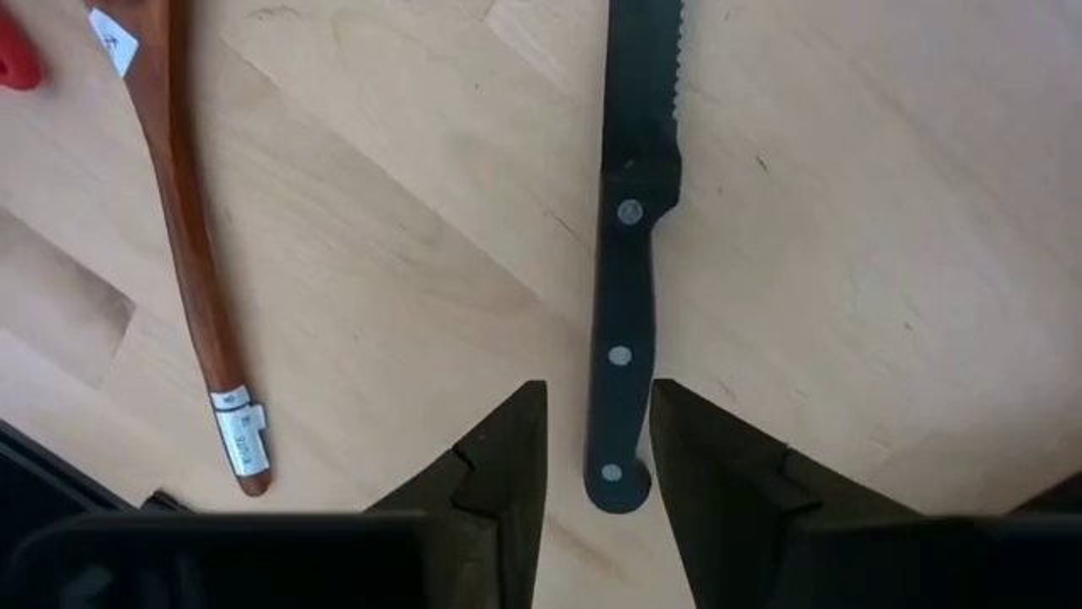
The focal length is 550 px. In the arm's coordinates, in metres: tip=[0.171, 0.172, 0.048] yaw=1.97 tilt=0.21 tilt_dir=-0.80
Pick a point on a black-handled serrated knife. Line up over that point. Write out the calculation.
Black-handled serrated knife: pixel (624, 305)
Going straight down, the gripper lands at: (614, 301)
Error right in the image ~ 0.003 m
Error up in the image ~ -0.001 m
Image right, in the arm's axes = (cos(yaw), sin(yaw)) = (cos(1.97), sin(1.97)) = (-0.389, 0.921)
Image up, in the arm's axes = (-sin(yaw), cos(yaw)) = (-0.921, -0.389)
Move = error right * image right + error up * image up = 0.003 * (-0.389, 0.921) + (-0.001) * (-0.921, -0.389) = (0.000, 0.003) m
Target = tip + move = (0.171, 0.172) + (0.000, 0.003) = (0.171, 0.175) m
Length of the move = sqrt(0.000**2 + 0.003**2) = 0.003 m
Lined up to begin with (within 0.02 m)? 0.003 < 0.02, so yes
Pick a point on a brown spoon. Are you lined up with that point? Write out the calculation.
Brown spoon: pixel (188, 254)
Going straight down, the gripper lands at: (614, 301)
Error right in the image ~ -0.132 m
Error up in the image ~ 0.007 m
Image right, in the arm's axes = (cos(yaw), sin(yaw)) = (cos(1.97), sin(1.97)) = (-0.389, 0.921)
Image up, in the arm's axes = (-sin(yaw), cos(yaw)) = (-0.921, -0.389)
Move = error right * image right + error up * image up = -0.132 * (-0.389, 0.921) + 0.007 * (-0.921, -0.389) = (0.045, -0.124) m
Target = tip + move = (0.171, 0.172) + (0.045, -0.124) = (0.216, 0.048) m
Length of the move = sqrt(0.045**2 + (-0.124)**2) = 0.132 m
Lined up (within 0.02 m)? 0.132 >= 0.02, so no
